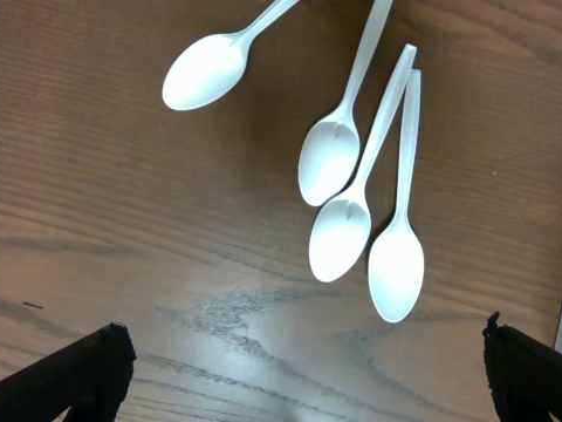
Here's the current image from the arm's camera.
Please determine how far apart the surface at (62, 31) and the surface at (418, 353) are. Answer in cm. approx 32.6 centimetres
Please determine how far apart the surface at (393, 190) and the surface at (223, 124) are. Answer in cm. approx 12.4 centimetres
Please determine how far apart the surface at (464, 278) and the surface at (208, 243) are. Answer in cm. approx 17.9 centimetres
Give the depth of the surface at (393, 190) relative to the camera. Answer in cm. Somewhere near 25.7 centimetres.
